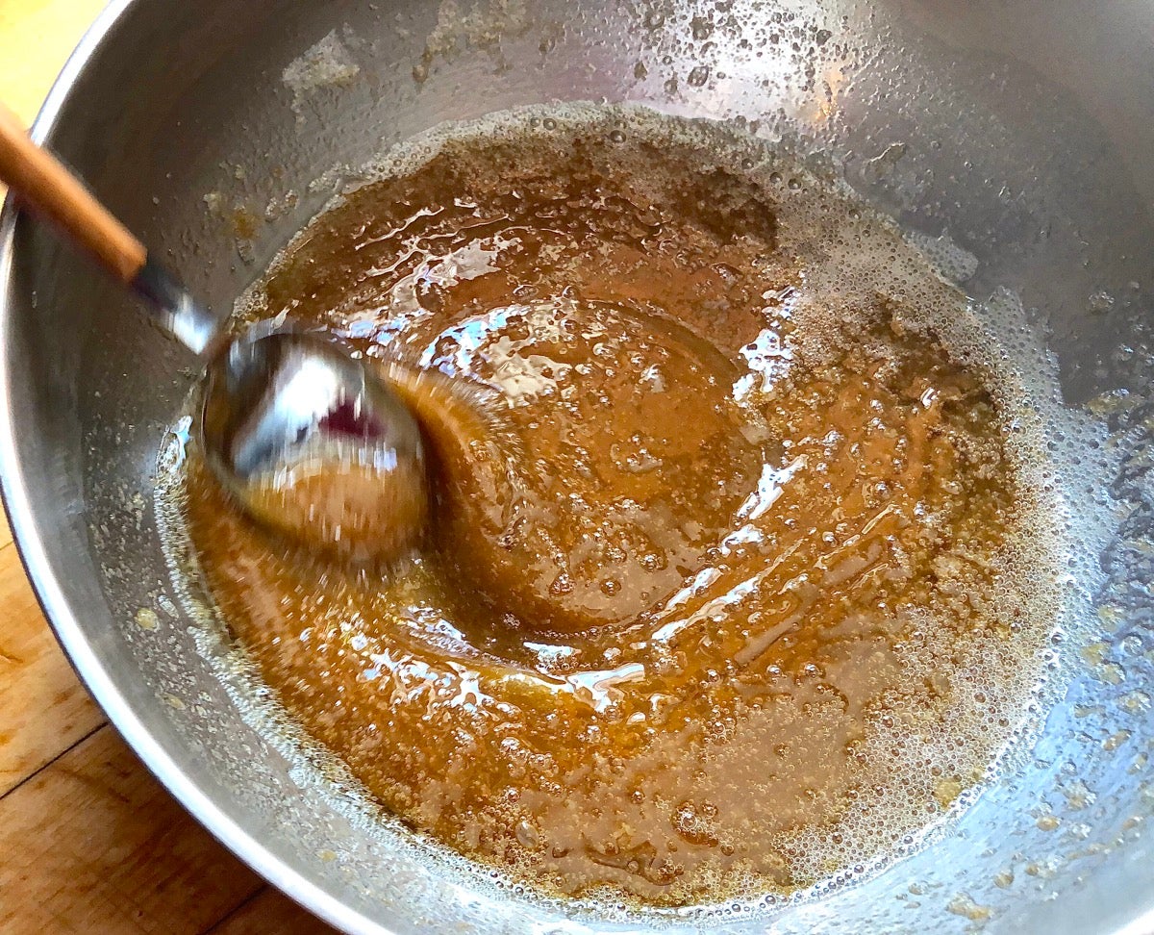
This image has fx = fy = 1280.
how far is it the spoon bowl near column 313, row 443 to the spot at pixel column 555, row 197
(in inches) Reply in plain English. That's roughly 3.9 inches.
What distance is there between the spot at pixel column 489, row 295 and the spot at pixel column 1115, row 107? (in inches) Reply in plain English. Roughly 6.1 inches.
nearer the camera? the spot at pixel column 489, row 295 or the spoon bowl near column 313, row 443
Reply in plain English. It's the spoon bowl near column 313, row 443.
Compute the depth of the spot at pixel column 502, row 585 in camera coordinates. (in inches) Reply in plain English. Somewhere near 11.5 inches.
Give the depth of the spot at pixel column 1115, row 107 relative to the camera. (in inches) Reply in plain English. Estimated at 11.8 inches.
Tell me the distance from the viewpoint to the spot at pixel column 555, row 197. (in inches) Reply in plain English. I'd say 13.0 inches.
